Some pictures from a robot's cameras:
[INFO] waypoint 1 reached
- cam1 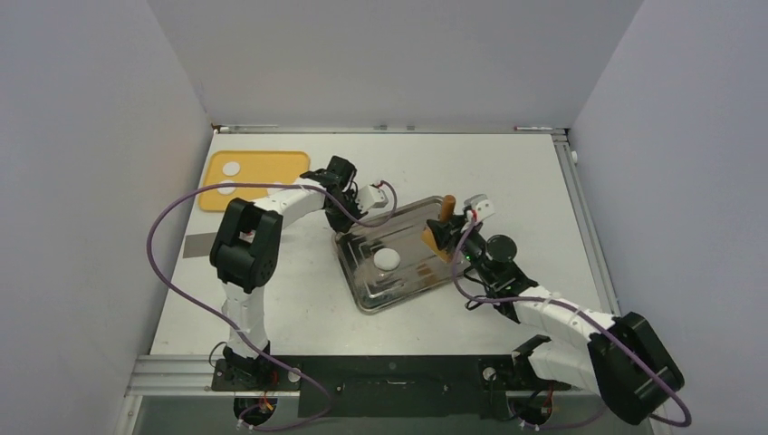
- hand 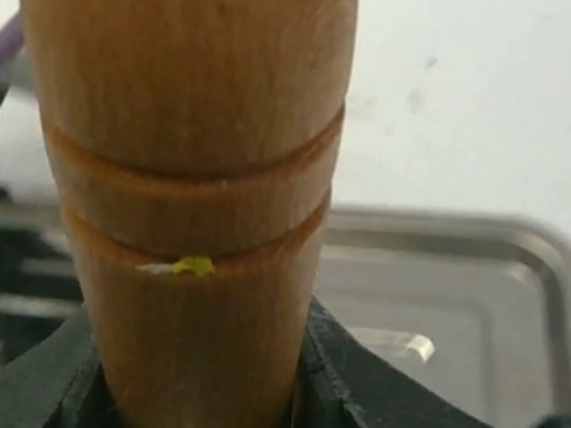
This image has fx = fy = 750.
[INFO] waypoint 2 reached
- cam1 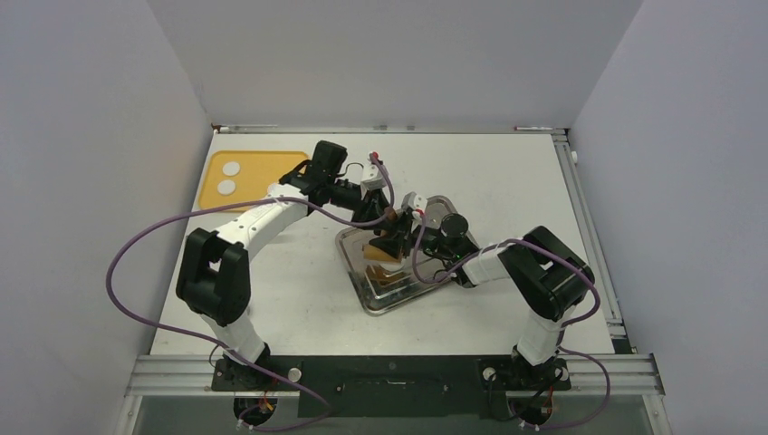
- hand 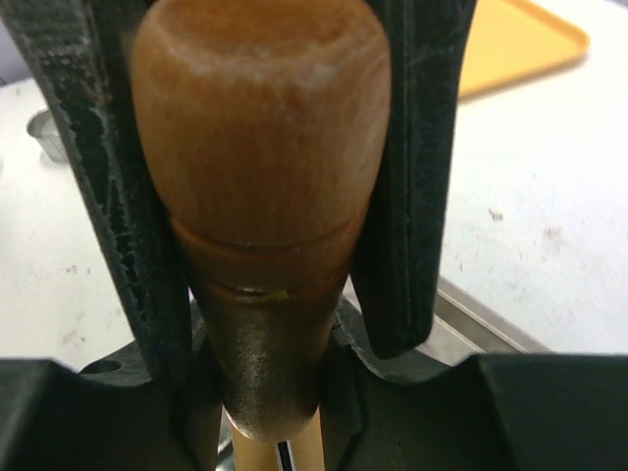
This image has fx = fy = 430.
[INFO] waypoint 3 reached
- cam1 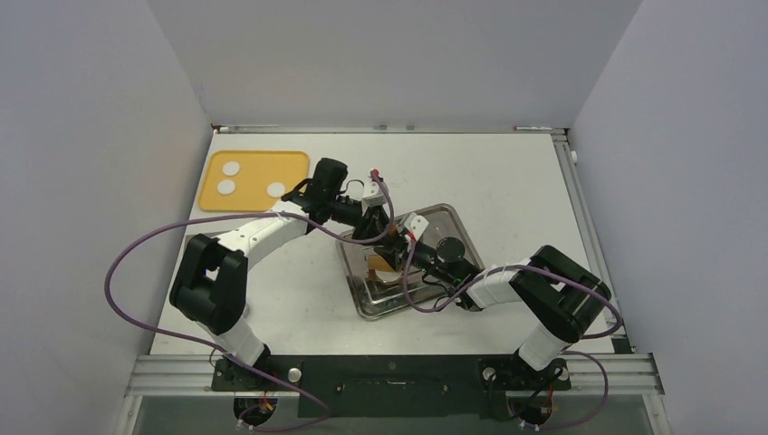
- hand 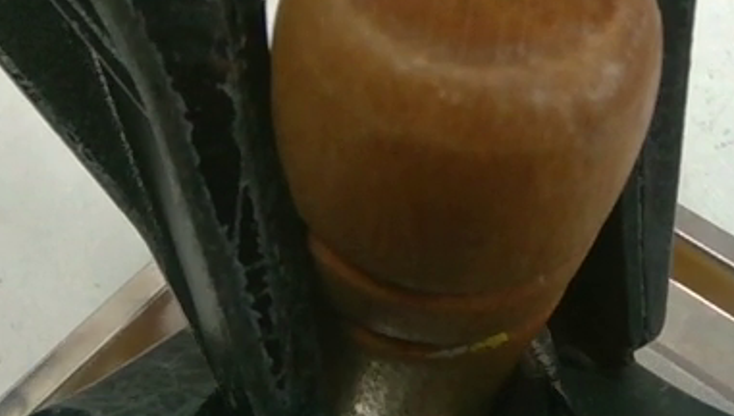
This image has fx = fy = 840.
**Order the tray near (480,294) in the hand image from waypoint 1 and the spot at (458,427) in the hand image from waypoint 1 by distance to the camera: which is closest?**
The spot at (458,427) in the hand image from waypoint 1

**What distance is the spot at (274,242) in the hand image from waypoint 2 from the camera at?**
About 0.052 m

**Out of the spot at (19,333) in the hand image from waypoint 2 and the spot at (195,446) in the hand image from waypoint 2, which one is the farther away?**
The spot at (19,333) in the hand image from waypoint 2

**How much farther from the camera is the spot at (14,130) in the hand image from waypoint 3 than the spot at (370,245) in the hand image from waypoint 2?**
0.247 m

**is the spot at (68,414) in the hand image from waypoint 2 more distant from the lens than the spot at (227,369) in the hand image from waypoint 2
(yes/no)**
No

